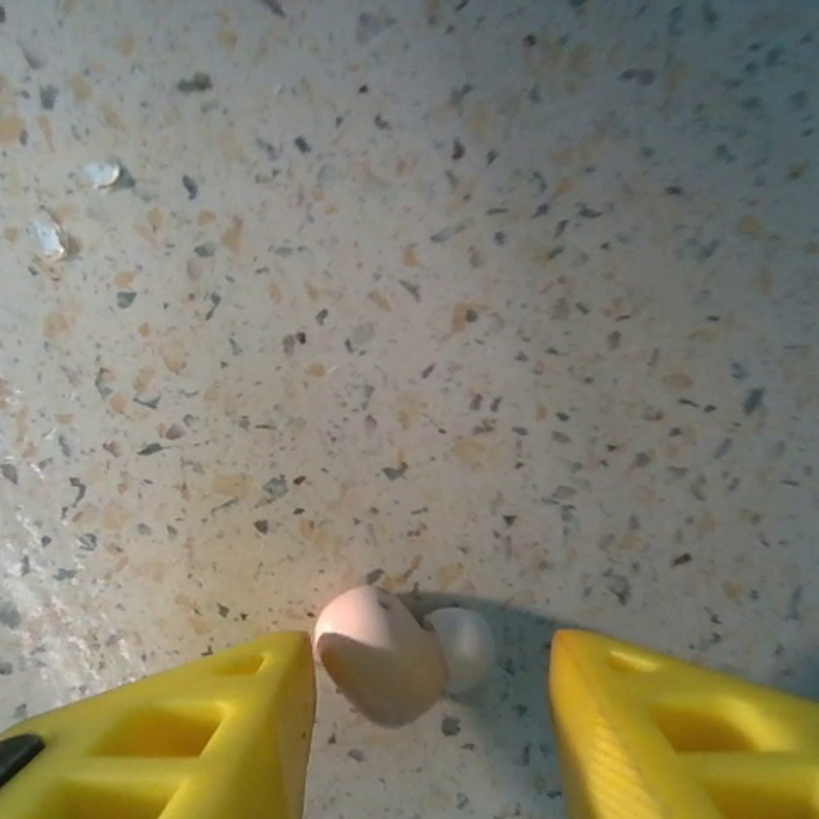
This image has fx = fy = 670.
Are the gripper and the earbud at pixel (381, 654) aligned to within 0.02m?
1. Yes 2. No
1
